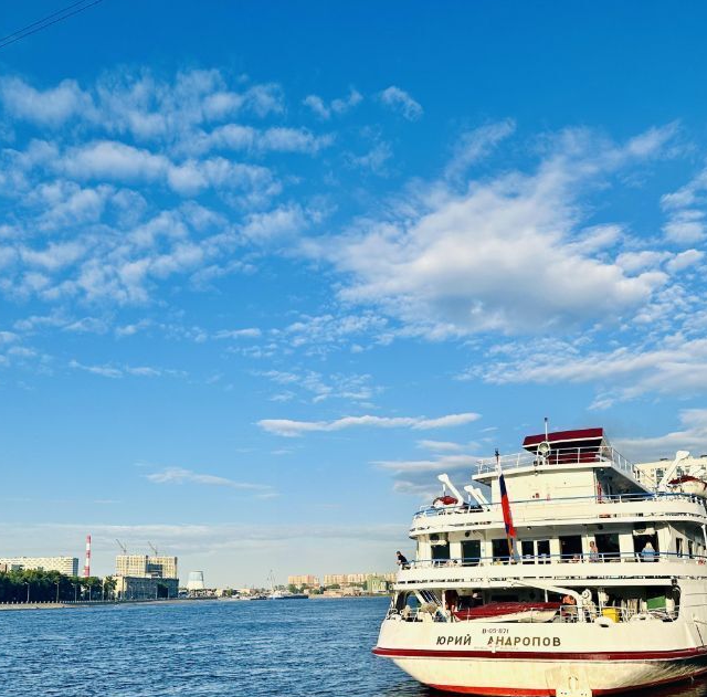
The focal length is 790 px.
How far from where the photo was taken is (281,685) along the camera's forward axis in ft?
140

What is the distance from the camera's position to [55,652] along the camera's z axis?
2852 inches

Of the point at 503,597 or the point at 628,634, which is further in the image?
the point at 503,597

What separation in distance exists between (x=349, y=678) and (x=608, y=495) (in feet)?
63.5

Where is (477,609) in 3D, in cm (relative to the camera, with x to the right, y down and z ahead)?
(469, 984, 2973)

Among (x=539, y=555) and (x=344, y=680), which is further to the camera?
(x=344, y=680)

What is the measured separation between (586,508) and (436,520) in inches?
246

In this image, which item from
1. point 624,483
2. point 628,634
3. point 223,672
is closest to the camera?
point 628,634

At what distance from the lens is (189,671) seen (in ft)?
172

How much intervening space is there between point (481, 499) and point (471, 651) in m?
7.55

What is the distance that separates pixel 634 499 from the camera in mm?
34854

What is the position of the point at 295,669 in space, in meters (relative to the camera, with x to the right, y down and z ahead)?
(-3.71, 20.65, 50.88)

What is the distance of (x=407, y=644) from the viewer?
29360 millimetres

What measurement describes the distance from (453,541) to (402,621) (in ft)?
14.9

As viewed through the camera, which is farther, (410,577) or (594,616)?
(410,577)

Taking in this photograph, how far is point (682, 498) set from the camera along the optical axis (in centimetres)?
3163

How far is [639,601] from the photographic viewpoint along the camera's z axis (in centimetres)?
3013

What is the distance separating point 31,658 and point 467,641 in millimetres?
51486

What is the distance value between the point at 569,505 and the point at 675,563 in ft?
14.0

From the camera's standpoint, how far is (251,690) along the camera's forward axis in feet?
133

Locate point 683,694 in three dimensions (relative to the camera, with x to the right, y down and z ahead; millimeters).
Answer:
(12563, 13186, 29940)

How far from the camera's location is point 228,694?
39.8 metres

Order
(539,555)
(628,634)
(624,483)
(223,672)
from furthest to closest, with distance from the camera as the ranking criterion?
1. (223,672)
2. (624,483)
3. (539,555)
4. (628,634)
